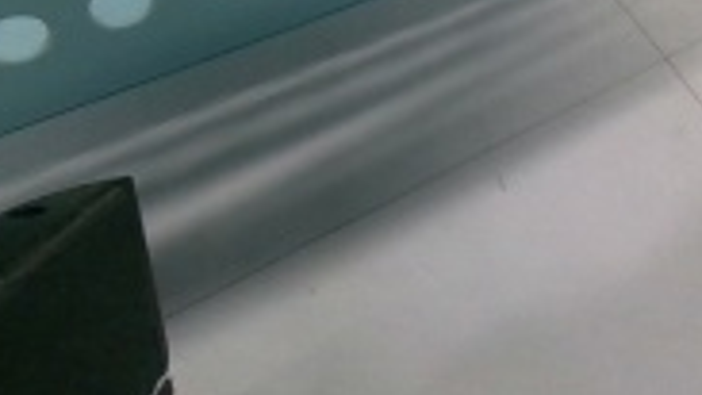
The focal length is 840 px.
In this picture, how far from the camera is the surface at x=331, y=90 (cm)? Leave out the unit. 15.2
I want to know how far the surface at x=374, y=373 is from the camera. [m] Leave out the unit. 0.129
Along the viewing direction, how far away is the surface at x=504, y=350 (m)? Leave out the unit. 0.130
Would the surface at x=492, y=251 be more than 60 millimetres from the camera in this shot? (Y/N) Y
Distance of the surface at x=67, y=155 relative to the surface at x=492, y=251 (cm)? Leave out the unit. 7.1
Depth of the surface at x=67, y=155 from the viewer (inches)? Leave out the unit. 5.8
